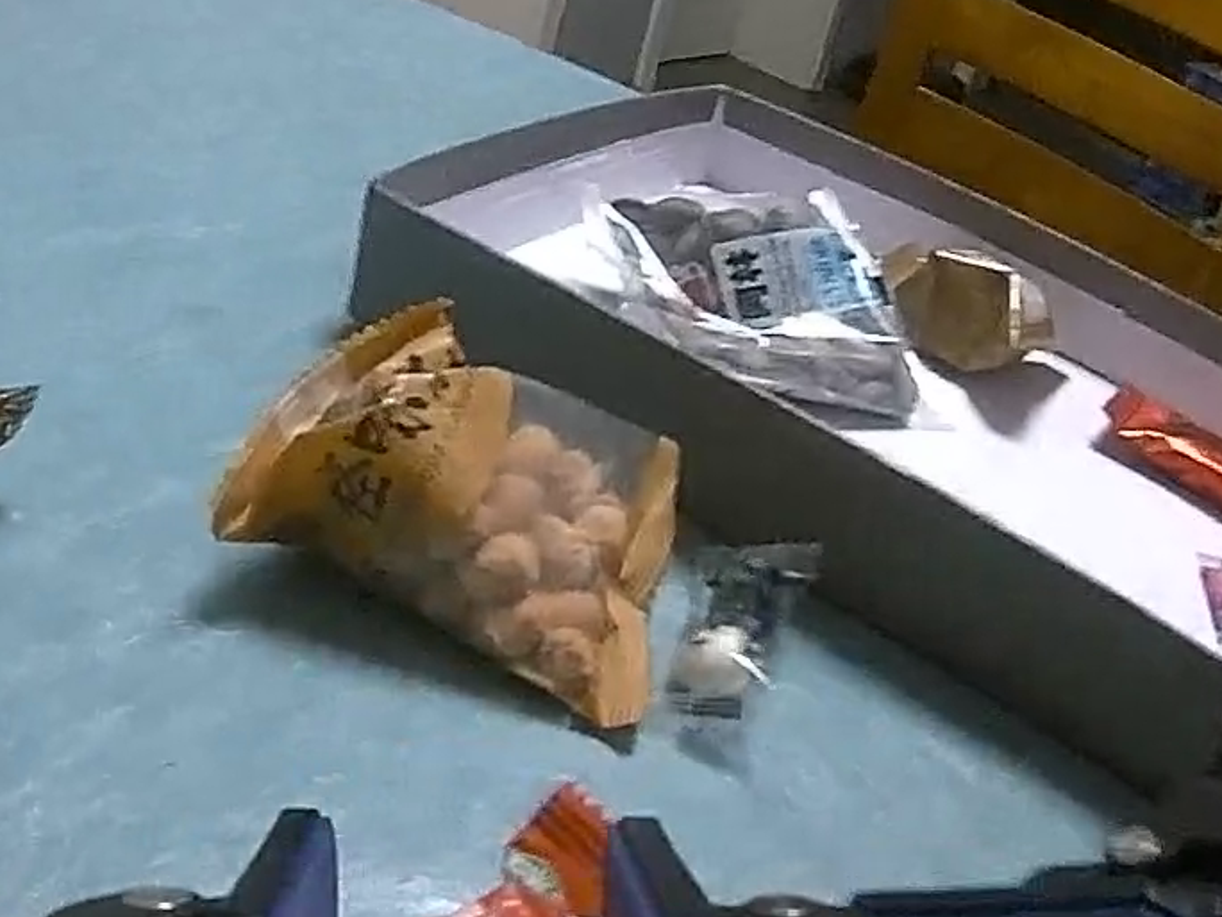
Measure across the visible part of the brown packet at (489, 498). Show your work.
Real span ≈ 8.5 cm
Edges: (280, 396), (658, 582)
Apparent span = √((658 − 280)² + (582 − 396)²) = 421 px
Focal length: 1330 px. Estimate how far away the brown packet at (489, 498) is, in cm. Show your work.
Depth = focal length × real span / apparent span = 1330 × 8.5 / 421 = 26.9 cm
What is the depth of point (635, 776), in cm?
24.1
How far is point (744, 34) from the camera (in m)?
3.531
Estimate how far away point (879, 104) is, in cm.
119.2
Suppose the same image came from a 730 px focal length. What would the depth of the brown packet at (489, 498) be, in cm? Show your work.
Depth = focal length × real span / apparent span = 730 × 8.5 / 421 = 14.7 cm
